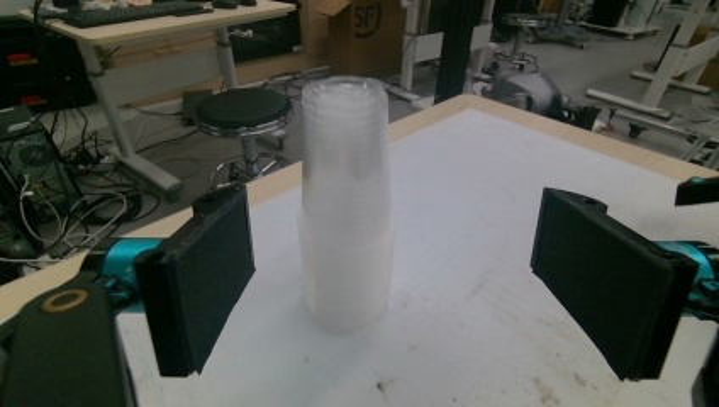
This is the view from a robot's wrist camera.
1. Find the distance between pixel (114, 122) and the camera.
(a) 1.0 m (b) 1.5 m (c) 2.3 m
b
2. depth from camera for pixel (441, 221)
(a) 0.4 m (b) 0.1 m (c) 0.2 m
a
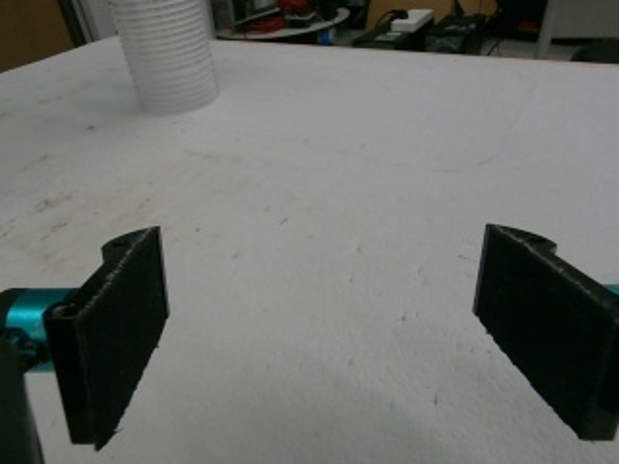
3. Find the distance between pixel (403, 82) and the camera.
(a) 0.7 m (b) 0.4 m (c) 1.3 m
b
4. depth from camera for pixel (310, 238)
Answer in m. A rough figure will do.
0.2 m
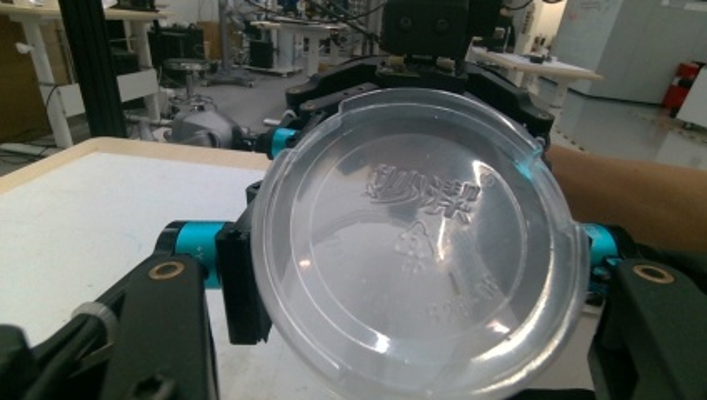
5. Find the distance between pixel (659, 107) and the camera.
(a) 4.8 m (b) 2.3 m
a
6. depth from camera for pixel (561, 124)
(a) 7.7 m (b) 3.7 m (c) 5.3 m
b
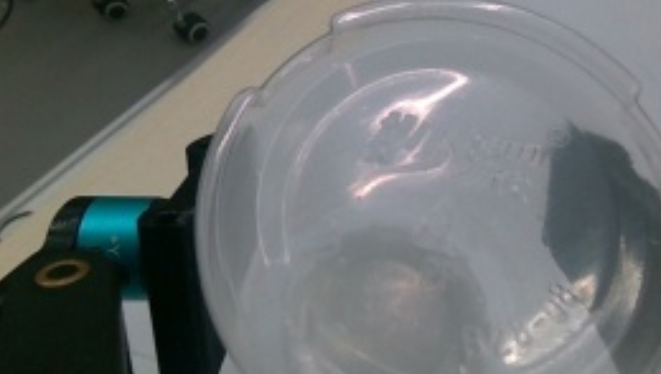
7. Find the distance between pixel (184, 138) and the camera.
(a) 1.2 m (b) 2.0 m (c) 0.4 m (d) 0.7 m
c
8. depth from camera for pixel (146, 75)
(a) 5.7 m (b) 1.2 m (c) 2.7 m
b
